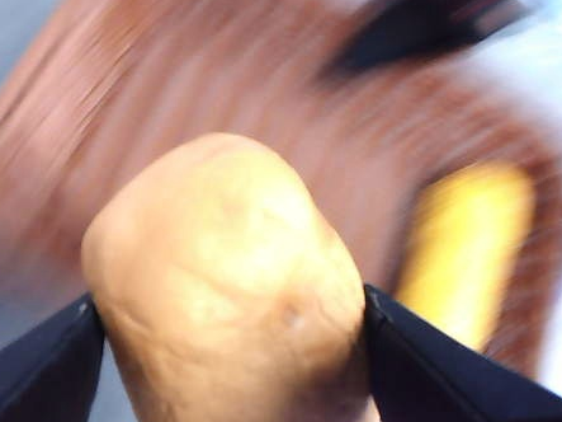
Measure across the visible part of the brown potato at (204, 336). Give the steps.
True size ≈ 5.2 cm
Opposite edges: (119, 368), (361, 279)
Size in pixels = √((361 - 119)² + (368 - 279)²) = 258 px
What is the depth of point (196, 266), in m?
0.104
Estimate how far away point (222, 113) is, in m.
0.359
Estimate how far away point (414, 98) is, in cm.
37.9
